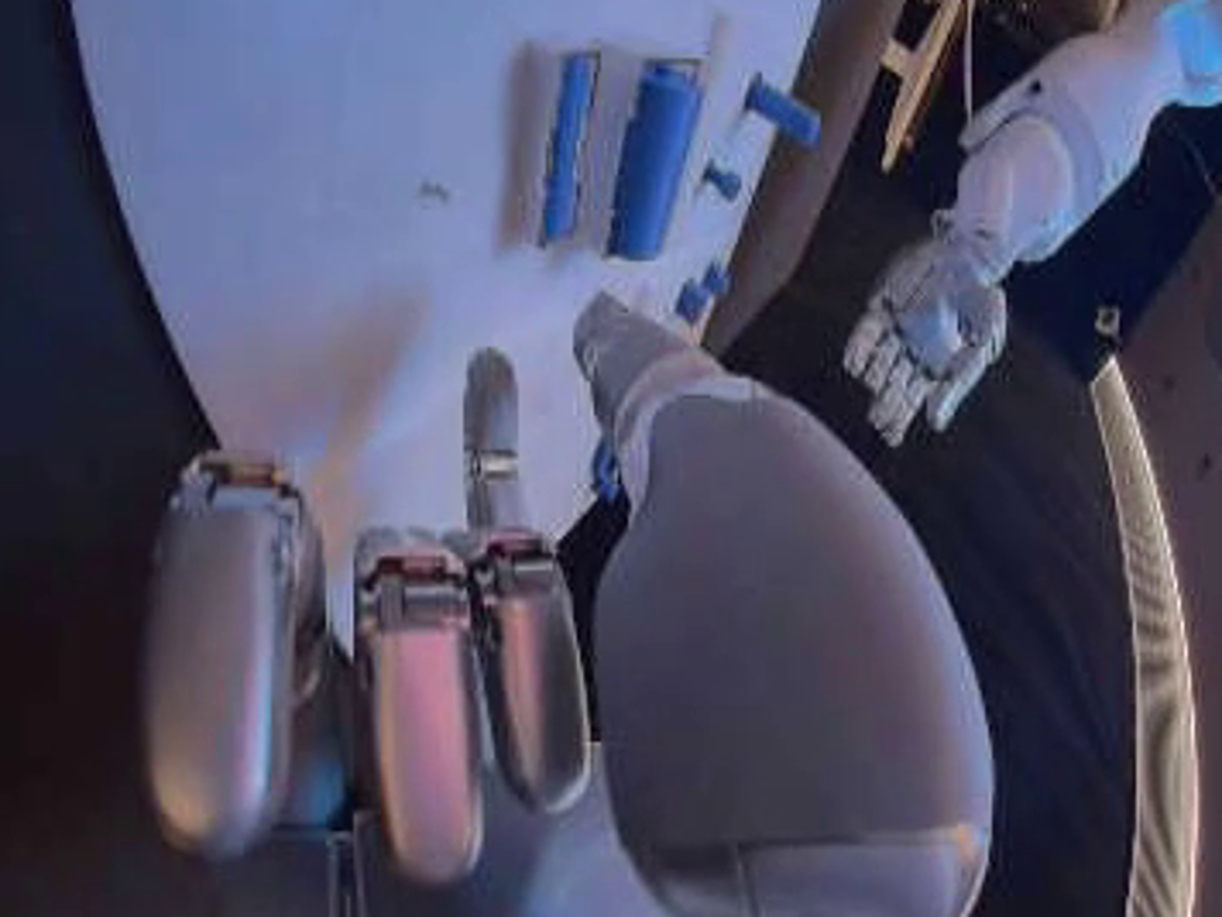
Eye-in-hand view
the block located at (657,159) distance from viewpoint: 15.8 cm
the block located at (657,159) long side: 6.6 cm
